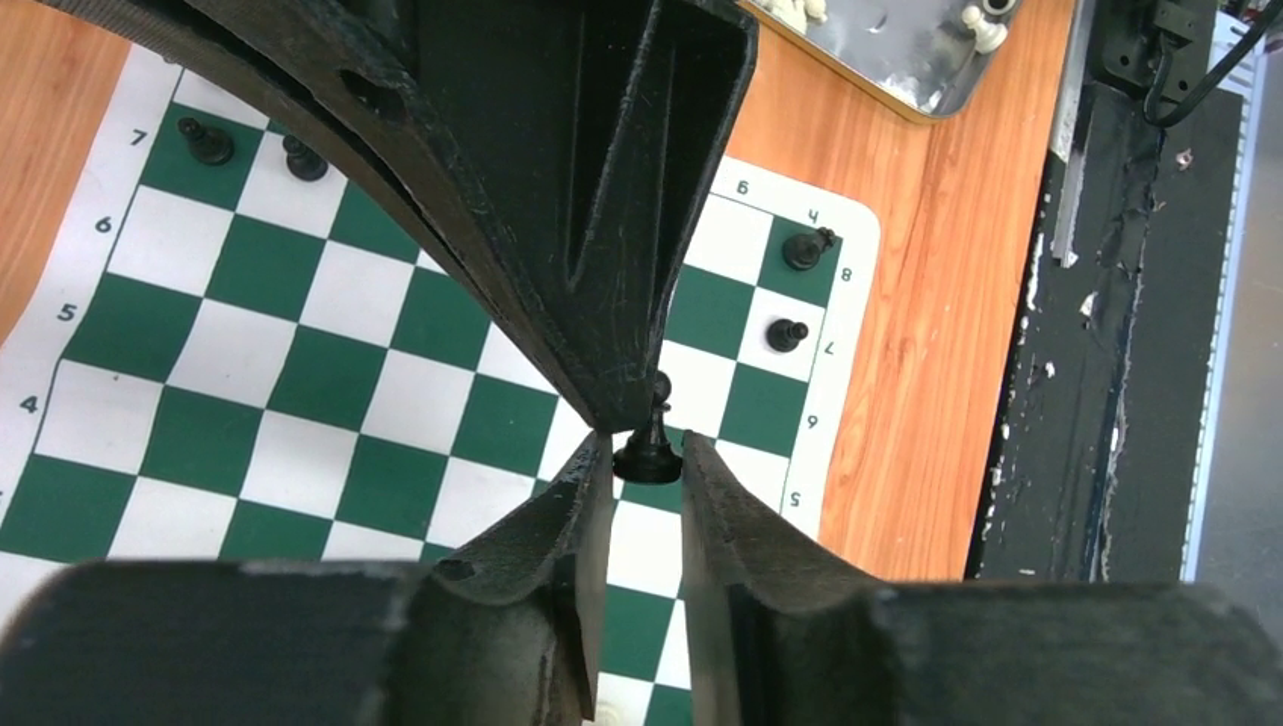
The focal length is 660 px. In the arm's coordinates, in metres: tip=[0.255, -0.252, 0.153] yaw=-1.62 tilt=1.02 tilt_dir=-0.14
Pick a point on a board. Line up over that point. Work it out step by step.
Board: pixel (274, 401)
Going straight down, the gripper lands at: (646, 445)
Gap right in the image ≈ -0.131 m
Gap up in the image ≈ 0.016 m
Image right, in the arm's axes = (cos(yaw), sin(yaw)) = (cos(-1.62), sin(-1.62)) = (-0.049, -0.999)
Image up, in the arm's axes = (-sin(yaw), cos(yaw)) = (0.999, -0.049)
Move = gap right × image right + gap up × image up = -0.131 × (-0.049, -0.999) + 0.016 × (0.999, -0.049) = (0.022, 0.130) m
Goal = tip + move = (0.255, -0.252) + (0.022, 0.130) = (0.277, -0.122) m
Length of the move = √(0.022² + 0.130²) = 0.132 m
Lined up to begin with (within 0.02 m)? 0.132 ≥ 0.02, so no
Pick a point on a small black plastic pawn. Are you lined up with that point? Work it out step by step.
Small black plastic pawn: pixel (304, 173)
Going straight down, the gripper lands at: (646, 445)
Gap right in the image ≈ -0.124 m
Gap up in the image ≈ 0.109 m
Image right, in the arm's axes = (cos(yaw), sin(yaw)) = (cos(-1.62), sin(-1.62)) = (-0.049, -0.999)
Image up, in the arm's axes = (-sin(yaw), cos(yaw)) = (0.999, -0.049)
Move = gap right × image right + gap up × image up = -0.124 × (-0.049, -0.999) + 0.109 × (0.999, -0.049) = (0.115, 0.119) m
Goal = tip + move = (0.255, -0.252) + (0.115, 0.119) = (0.370, -0.133) m
Length of the move = √(0.115² + 0.119²) = 0.165 m
Lined up (within 0.02 m)? 0.165 ≥ 0.02, so no
